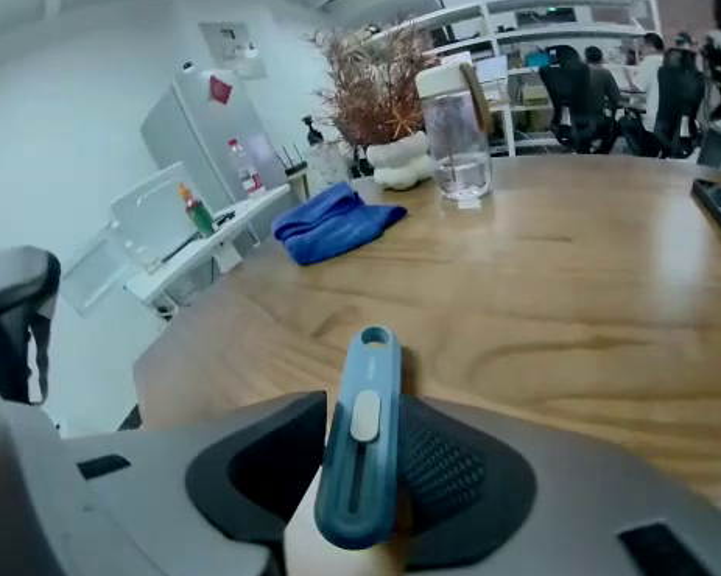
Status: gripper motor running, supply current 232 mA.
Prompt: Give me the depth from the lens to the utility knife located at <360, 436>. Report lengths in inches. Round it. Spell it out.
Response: four inches

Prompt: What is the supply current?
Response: The supply current is 232 mA.

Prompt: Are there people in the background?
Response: Yes, there are.

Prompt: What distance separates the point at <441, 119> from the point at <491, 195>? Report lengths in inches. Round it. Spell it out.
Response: five inches

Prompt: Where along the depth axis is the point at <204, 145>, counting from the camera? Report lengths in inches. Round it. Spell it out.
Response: forty inches

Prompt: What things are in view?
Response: Table, utility knife, cloth, clear bottle, dried plant, chairs, shelves, people

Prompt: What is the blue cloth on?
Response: The blue cloth is on the wooden table.

